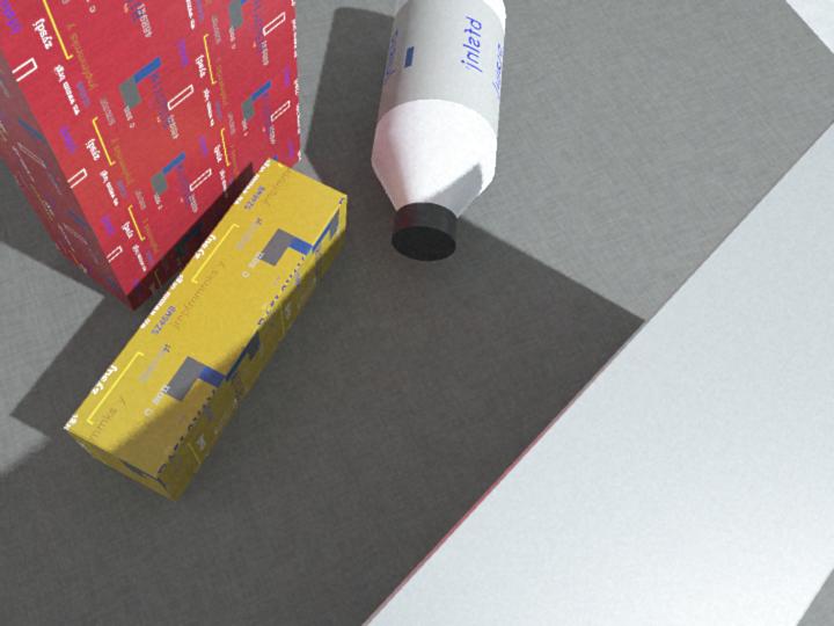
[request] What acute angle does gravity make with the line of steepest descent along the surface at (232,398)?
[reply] 0 degrees
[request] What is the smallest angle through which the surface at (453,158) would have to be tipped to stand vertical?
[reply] 55 degrees
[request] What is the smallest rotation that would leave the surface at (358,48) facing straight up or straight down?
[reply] 0 degrees
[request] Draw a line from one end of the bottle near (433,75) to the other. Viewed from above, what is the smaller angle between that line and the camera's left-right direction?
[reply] 84 degrees
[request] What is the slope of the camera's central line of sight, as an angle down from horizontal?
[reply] 63 degrees
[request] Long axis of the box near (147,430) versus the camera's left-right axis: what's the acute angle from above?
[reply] 64 degrees
